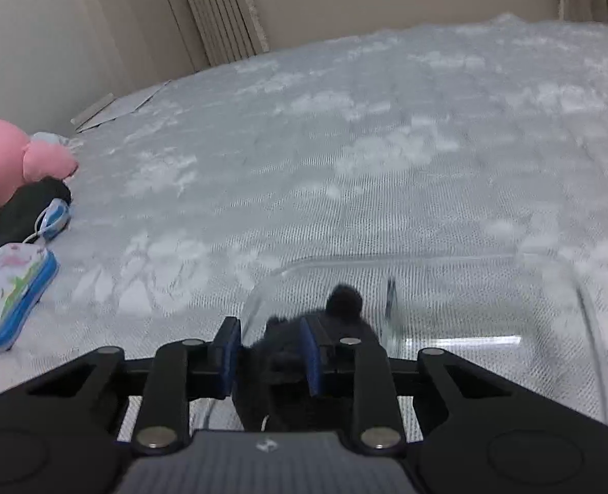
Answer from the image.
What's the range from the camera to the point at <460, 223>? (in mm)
306 millimeters.
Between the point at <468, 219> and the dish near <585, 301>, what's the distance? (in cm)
12.6 centimeters.
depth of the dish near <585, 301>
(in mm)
211 millimeters.
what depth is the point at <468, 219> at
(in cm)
30.6 centimeters.
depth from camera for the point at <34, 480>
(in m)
0.037 meters.
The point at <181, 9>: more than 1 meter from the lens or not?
Yes.
